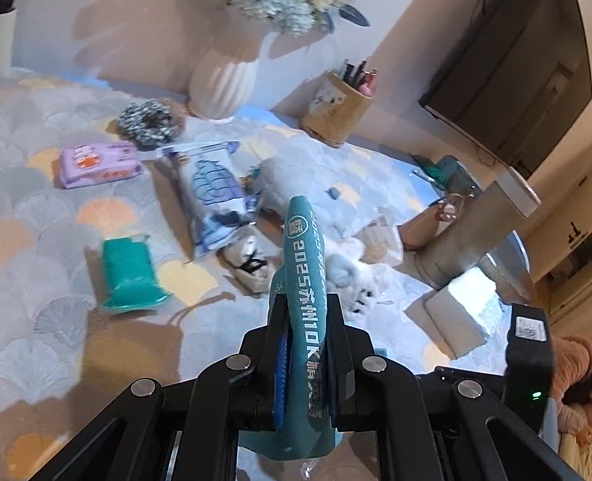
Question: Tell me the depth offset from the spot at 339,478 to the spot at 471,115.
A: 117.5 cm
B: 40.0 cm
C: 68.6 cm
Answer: B

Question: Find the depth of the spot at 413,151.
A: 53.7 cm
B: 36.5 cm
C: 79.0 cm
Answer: C

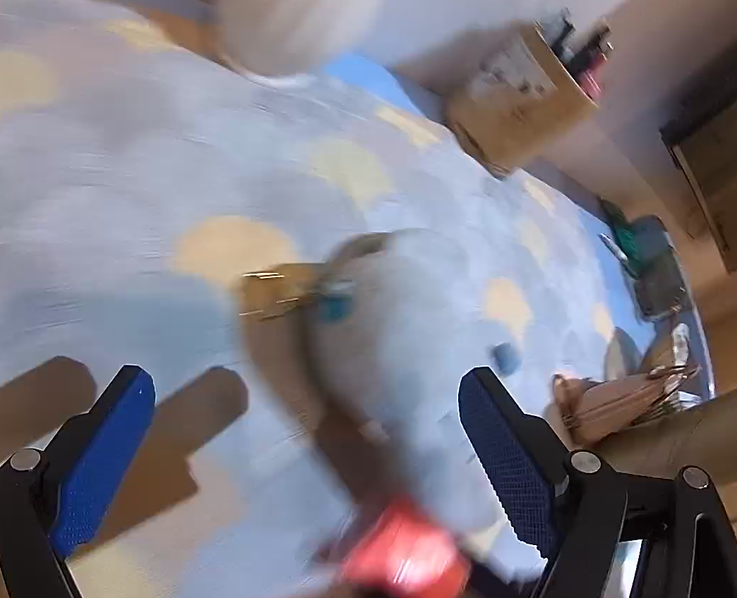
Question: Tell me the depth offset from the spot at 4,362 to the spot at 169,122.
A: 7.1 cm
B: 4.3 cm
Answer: A

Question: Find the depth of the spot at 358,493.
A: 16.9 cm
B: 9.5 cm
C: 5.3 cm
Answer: A

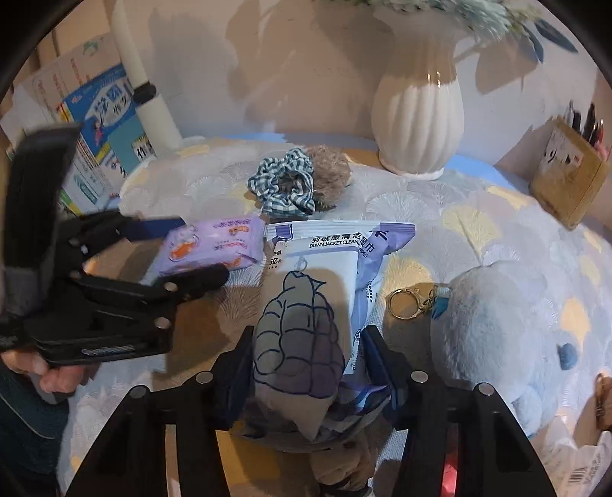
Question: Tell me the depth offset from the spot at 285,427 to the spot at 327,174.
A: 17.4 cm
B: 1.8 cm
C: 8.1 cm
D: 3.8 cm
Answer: C

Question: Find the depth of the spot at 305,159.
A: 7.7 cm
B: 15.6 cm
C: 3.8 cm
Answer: B

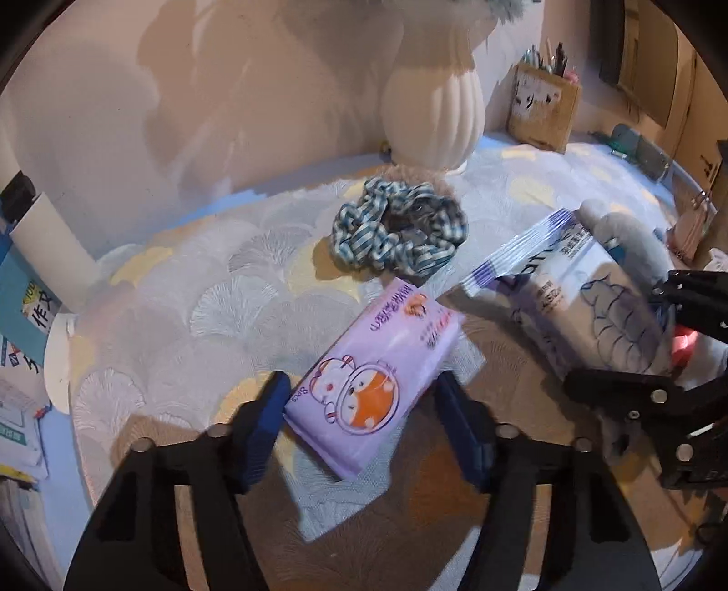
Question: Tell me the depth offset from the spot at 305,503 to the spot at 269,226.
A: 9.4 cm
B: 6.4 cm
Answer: A

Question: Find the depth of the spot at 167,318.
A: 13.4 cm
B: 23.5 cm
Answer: A

